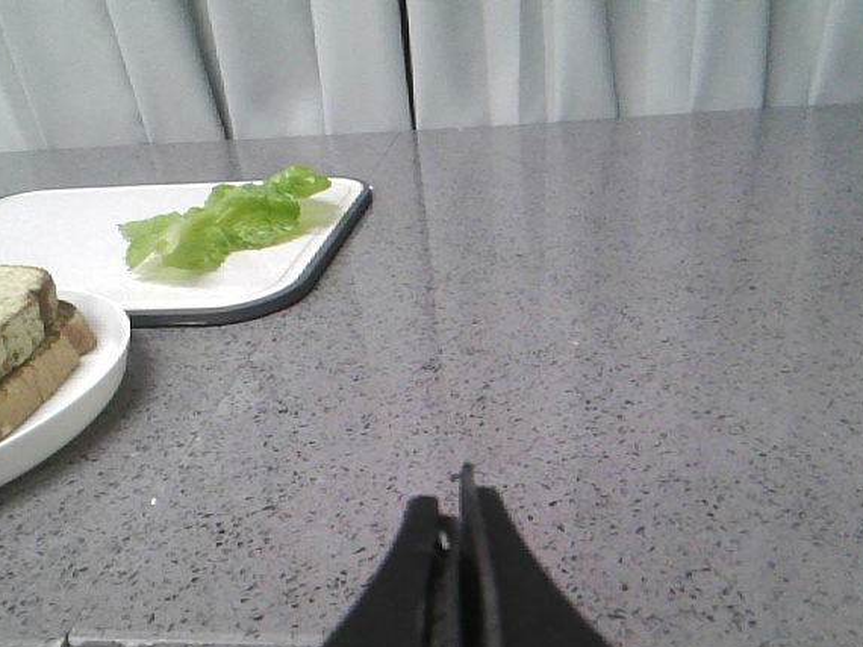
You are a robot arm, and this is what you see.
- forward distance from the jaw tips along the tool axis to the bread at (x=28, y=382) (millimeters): 182
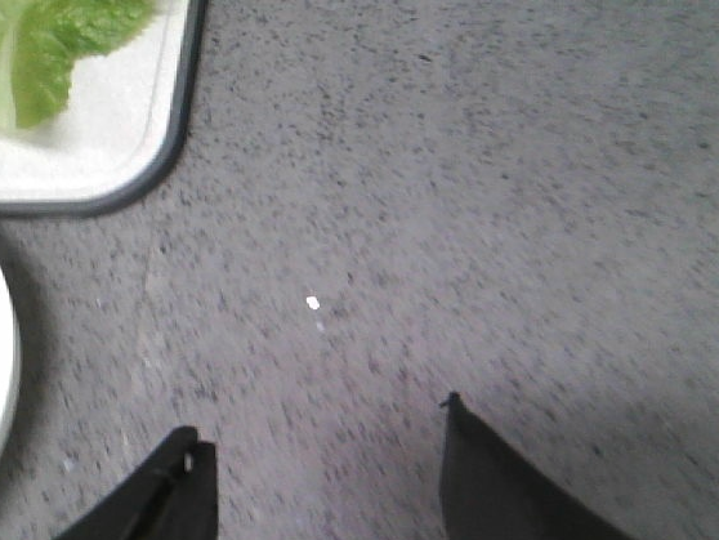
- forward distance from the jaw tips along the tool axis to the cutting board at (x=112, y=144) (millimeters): 203
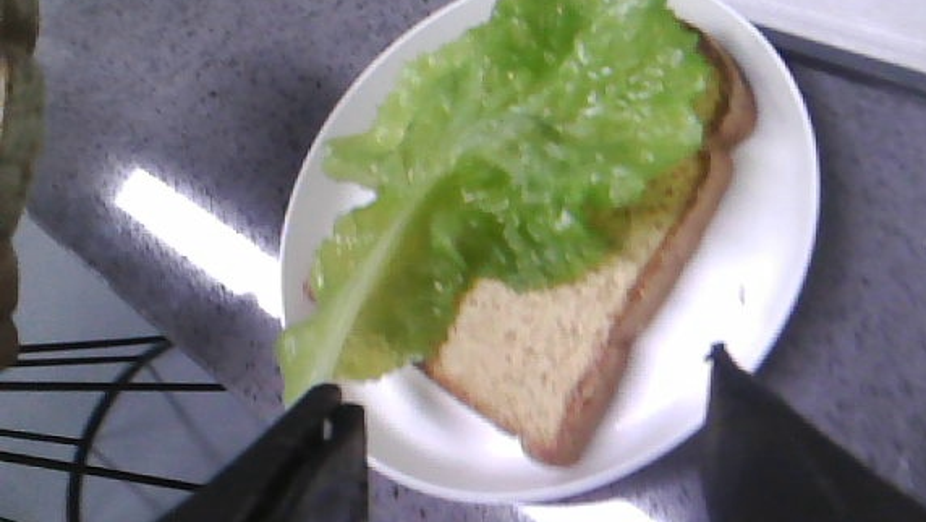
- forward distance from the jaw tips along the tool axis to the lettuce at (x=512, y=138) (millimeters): 127
